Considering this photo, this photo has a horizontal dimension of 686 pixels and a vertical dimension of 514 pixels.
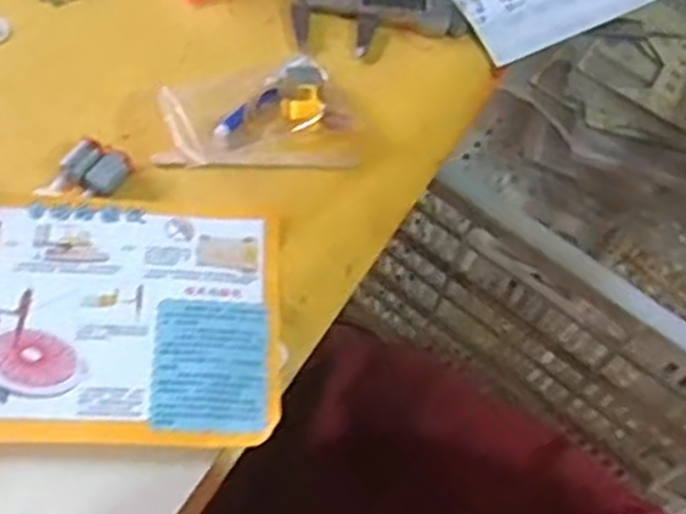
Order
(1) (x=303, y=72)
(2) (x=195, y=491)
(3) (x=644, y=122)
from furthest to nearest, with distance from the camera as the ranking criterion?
(3) (x=644, y=122) → (1) (x=303, y=72) → (2) (x=195, y=491)

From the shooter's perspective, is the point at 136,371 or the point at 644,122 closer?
the point at 136,371

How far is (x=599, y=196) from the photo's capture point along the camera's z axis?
1007mm

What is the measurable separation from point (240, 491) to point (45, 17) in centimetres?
34.0

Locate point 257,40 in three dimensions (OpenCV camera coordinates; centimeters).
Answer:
(-5.8, -14.5, 55.9)

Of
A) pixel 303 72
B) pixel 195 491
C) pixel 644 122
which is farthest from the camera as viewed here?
pixel 644 122

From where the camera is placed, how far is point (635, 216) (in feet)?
3.274

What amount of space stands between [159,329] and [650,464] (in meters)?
0.468

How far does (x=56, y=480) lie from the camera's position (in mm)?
413

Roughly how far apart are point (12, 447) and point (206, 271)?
0.438ft

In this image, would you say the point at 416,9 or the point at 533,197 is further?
the point at 533,197

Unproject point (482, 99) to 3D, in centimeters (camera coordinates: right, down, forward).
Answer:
(8.8, -10.3, 55.5)

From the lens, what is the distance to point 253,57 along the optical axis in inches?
21.68

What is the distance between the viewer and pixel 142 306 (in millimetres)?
452

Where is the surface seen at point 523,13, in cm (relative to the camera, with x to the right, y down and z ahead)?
(11.9, -16.4, 57.5)

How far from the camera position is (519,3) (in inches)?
22.85

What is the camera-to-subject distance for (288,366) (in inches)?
17.82

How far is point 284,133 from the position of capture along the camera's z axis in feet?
1.685

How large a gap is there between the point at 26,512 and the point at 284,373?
0.465 feet

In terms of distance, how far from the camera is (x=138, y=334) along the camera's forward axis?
0.443 meters

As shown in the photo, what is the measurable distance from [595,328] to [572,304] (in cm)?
2.5

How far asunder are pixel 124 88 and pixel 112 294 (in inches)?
6.06
